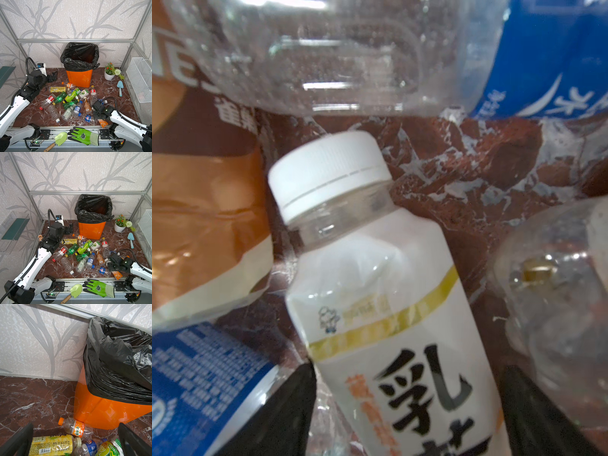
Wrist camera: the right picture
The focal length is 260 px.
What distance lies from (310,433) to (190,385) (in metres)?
0.074

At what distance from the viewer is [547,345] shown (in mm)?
68

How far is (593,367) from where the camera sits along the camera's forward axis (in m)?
0.061

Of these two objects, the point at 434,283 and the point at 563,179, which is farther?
the point at 563,179

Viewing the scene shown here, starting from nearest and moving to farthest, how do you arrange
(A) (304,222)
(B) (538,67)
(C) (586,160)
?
1. (B) (538,67)
2. (A) (304,222)
3. (C) (586,160)

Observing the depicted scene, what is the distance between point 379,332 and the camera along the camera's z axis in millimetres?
73

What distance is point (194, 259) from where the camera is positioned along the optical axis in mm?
76

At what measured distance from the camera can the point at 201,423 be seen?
3.69 inches

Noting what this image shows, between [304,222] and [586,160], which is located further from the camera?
[586,160]

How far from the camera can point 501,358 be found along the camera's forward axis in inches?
4.79

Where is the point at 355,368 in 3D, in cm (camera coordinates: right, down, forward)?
(-0.7, 3.9, 7.6)

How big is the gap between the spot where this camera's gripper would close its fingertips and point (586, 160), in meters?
0.112

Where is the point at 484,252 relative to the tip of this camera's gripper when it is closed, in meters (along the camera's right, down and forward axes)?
(0.040, -0.041, 0.021)

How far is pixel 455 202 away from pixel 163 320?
0.105 metres

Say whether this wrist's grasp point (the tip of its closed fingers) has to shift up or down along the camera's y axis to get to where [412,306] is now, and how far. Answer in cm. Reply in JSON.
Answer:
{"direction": "up", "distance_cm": 3.1}

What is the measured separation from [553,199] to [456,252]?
0.157ft

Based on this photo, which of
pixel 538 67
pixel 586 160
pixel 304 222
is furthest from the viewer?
pixel 586 160

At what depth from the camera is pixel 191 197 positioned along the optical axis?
0.077 m

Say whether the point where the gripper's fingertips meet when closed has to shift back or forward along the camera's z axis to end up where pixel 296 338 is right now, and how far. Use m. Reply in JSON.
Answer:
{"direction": "forward", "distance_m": 0.042}

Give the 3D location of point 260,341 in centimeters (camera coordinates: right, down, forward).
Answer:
(-6.1, 5.5, 13.9)

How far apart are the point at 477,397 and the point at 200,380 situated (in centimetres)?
9.8

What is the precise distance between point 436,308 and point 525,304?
0.026 m

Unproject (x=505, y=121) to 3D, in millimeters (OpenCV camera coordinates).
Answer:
(54, -42, 105)

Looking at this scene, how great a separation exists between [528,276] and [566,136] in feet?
0.228

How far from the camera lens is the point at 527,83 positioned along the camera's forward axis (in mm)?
64

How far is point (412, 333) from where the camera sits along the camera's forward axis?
7.2 centimetres

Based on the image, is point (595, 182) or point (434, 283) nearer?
point (434, 283)
